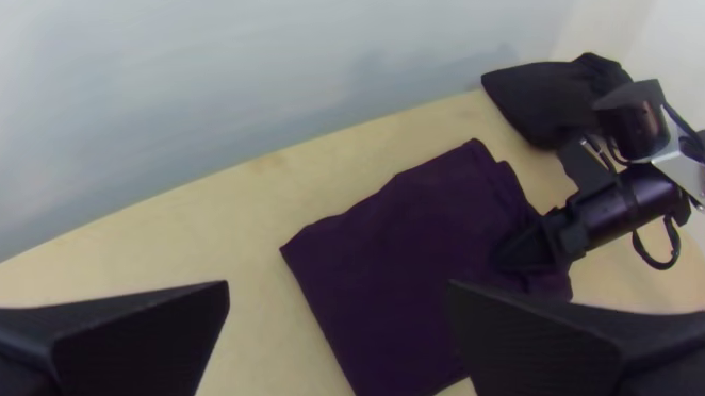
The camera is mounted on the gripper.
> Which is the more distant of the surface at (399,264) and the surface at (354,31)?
The surface at (354,31).
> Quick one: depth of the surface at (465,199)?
38.7 cm.
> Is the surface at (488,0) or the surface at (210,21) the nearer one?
The surface at (210,21).
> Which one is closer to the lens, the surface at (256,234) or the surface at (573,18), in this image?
The surface at (256,234).
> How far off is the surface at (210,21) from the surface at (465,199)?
35.6 cm.
